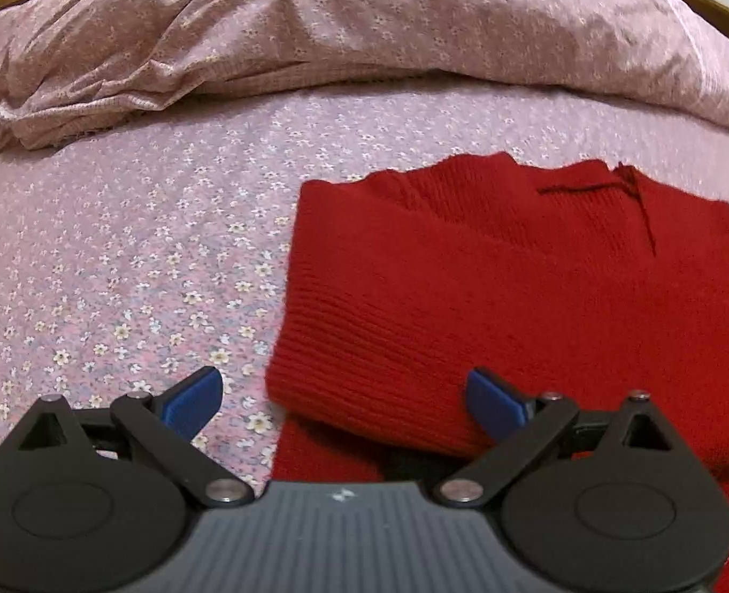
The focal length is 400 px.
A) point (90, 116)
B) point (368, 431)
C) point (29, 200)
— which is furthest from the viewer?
point (90, 116)

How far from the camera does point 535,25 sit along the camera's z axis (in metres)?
0.362

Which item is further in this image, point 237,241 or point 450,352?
point 237,241

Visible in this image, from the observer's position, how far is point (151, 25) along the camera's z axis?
13.86 inches

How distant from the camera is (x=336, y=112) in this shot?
0.393m

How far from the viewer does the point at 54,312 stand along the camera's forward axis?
0.225m

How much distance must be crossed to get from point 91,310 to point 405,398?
0.720 feet

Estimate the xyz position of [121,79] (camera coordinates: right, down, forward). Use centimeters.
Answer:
(-30.5, -27.0, 37.6)

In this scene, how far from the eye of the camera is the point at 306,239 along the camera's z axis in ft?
0.714

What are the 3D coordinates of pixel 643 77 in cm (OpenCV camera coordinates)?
(40.1, -29.9, 39.4)

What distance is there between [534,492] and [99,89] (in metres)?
0.564

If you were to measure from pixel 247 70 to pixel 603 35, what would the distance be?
0.462 m

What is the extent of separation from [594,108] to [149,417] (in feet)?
1.814

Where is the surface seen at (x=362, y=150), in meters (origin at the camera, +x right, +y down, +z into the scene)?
(-0.001, -0.133, 0.345)

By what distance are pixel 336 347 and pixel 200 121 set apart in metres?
0.371

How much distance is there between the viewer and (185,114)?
0.416 meters

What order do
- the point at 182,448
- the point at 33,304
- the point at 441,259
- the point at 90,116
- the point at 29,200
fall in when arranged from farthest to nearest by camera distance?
the point at 90,116 → the point at 29,200 → the point at 33,304 → the point at 441,259 → the point at 182,448

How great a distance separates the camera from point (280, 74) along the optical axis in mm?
413

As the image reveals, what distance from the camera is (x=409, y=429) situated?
0.139m

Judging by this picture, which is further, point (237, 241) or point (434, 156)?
point (434, 156)

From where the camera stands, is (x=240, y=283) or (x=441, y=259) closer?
(x=441, y=259)

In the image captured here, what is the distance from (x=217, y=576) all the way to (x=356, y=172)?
1.036 ft

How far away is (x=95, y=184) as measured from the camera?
1.098ft
